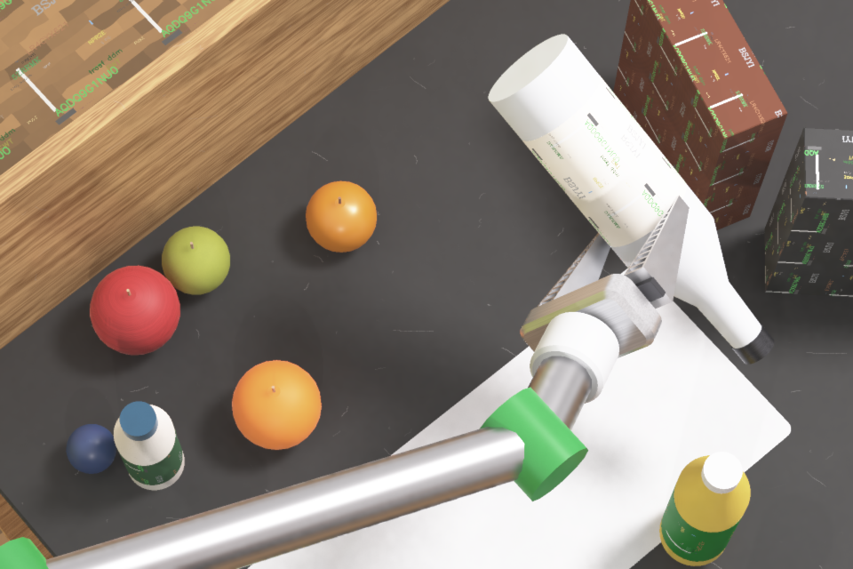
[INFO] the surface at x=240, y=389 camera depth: 1.69 meters
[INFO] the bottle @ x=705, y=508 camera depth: 1.57 meters
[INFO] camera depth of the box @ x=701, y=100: 1.64 meters
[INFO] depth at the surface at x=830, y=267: 1.73 meters
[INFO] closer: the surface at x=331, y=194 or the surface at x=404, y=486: The surface at x=404, y=486
